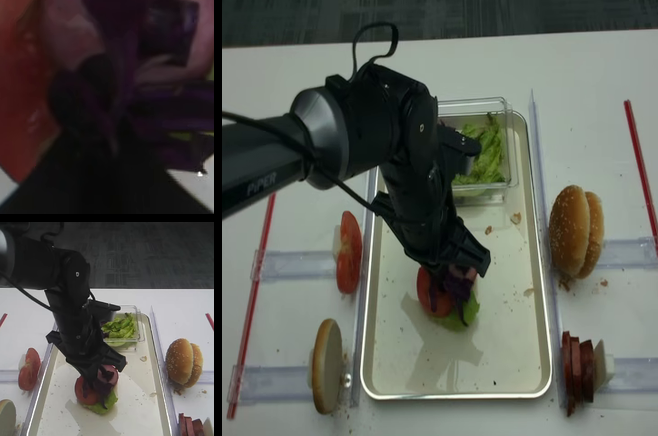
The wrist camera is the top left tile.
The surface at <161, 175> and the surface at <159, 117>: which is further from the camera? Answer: the surface at <159, 117>
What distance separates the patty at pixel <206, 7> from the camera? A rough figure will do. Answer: 0.13 meters
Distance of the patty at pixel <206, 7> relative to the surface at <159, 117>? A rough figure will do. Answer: 0.04 meters
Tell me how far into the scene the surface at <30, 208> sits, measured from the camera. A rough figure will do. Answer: 0.08 meters
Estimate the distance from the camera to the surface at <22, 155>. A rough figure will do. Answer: 0.15 meters
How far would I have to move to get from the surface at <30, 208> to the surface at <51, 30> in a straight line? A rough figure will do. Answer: 0.06 meters
